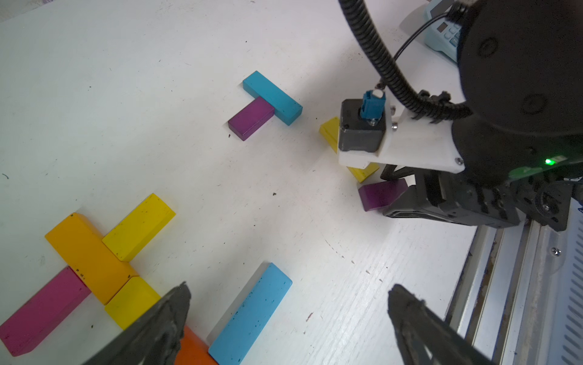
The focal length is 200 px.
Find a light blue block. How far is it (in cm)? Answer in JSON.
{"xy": [233, 342], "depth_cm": 18.1}
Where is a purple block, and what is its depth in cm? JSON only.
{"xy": [258, 112], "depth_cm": 27.5}
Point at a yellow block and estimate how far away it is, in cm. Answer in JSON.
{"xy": [136, 230], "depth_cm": 20.5}
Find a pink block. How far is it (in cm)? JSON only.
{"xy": [55, 299], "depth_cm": 17.8}
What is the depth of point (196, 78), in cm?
30.4
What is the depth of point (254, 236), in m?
0.229
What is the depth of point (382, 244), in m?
0.241
